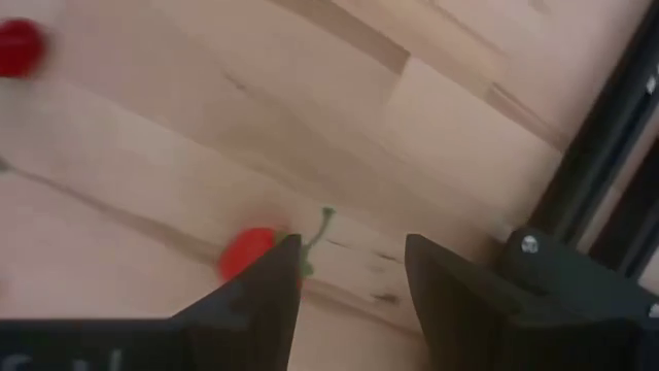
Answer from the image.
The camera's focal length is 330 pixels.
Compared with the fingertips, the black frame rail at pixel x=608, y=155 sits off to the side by 164 millimeters right.
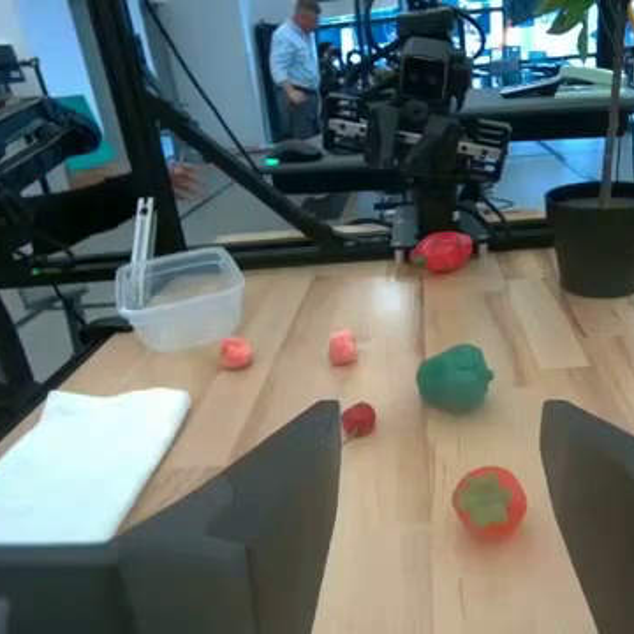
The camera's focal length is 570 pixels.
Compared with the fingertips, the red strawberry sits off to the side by 40 millimeters right.
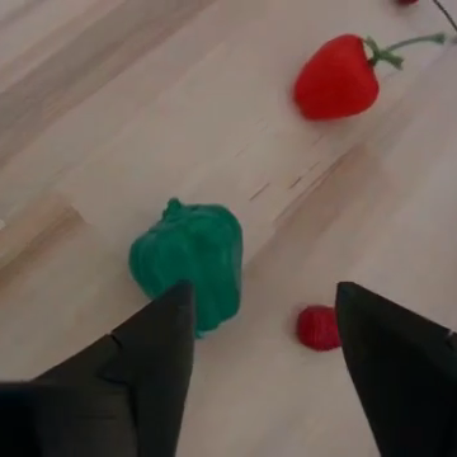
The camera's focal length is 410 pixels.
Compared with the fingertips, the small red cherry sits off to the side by 35 millimeters right.
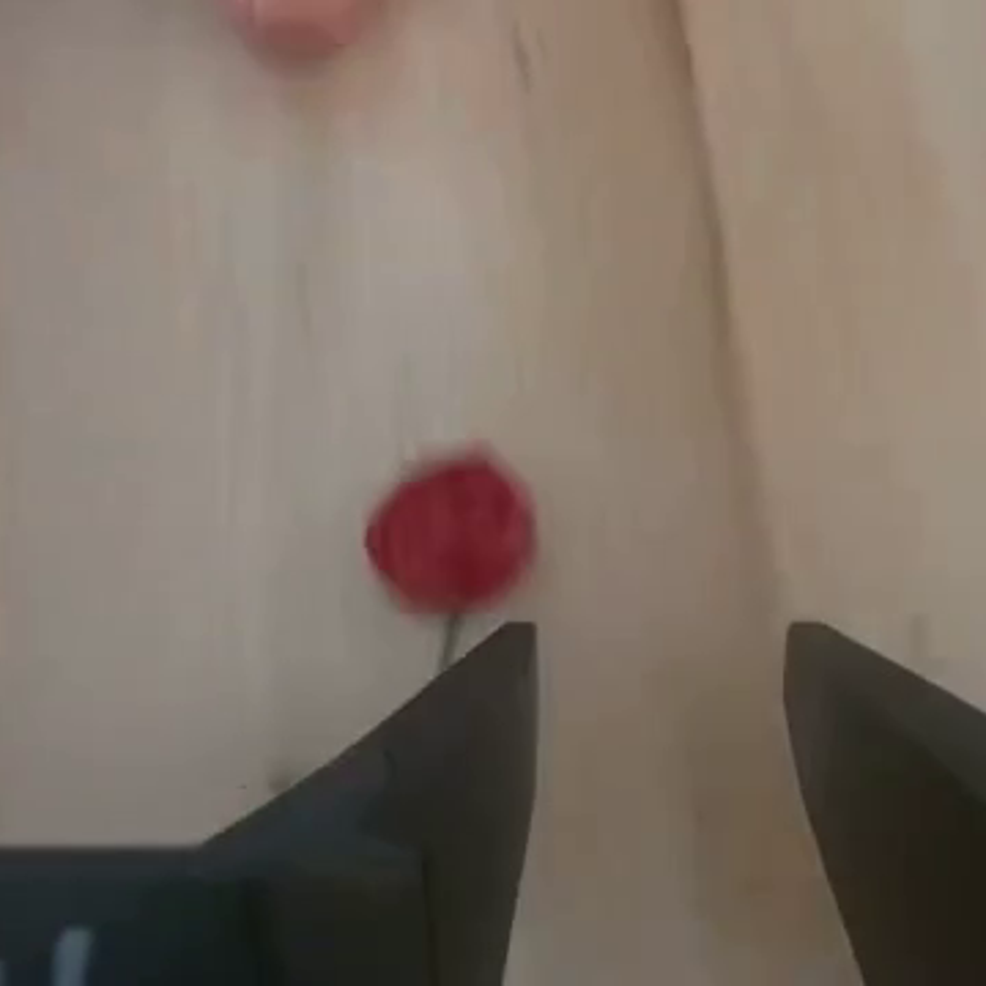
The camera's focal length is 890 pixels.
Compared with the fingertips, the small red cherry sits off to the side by 31 millimeters left.
